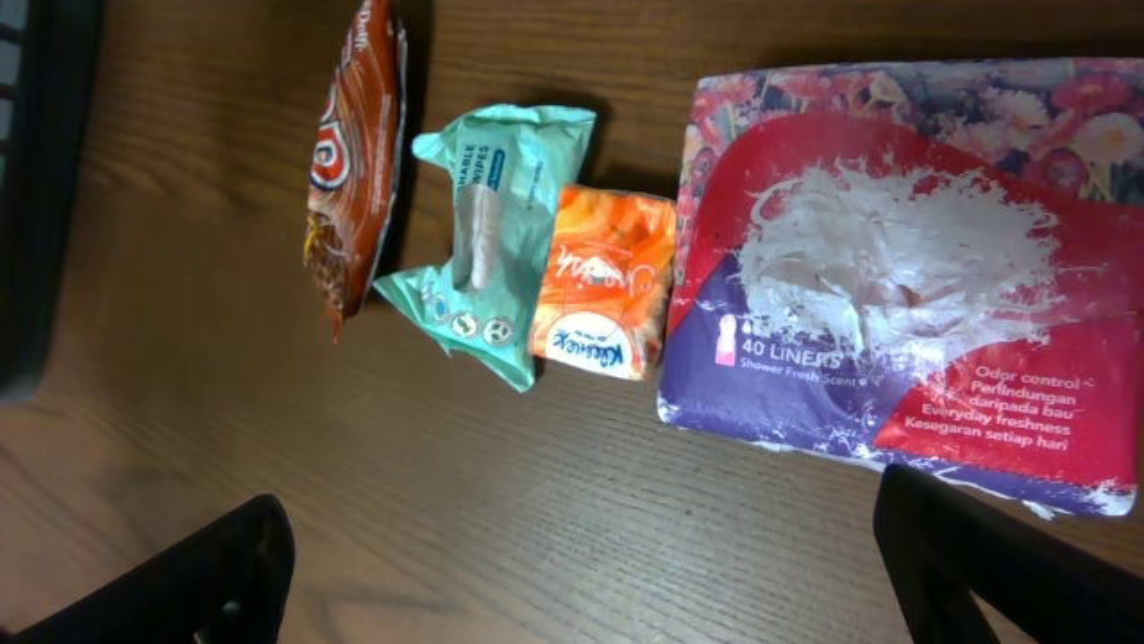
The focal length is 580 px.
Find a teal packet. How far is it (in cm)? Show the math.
Pixel: (510, 149)
Edge pixels: (449, 353), (507, 106)
Size in pixels = √((507 − 449)² + (353 − 106)²) = 254 px
True size ≈ 11.1 cm
Distance = focal length × true size / size in pixels = 580 × 11.1 / 254 = 25.3 cm
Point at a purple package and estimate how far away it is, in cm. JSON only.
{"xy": [907, 297], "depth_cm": 16.2}
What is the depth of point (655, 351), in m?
0.227
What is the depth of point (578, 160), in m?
0.250
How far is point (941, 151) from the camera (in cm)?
16.2
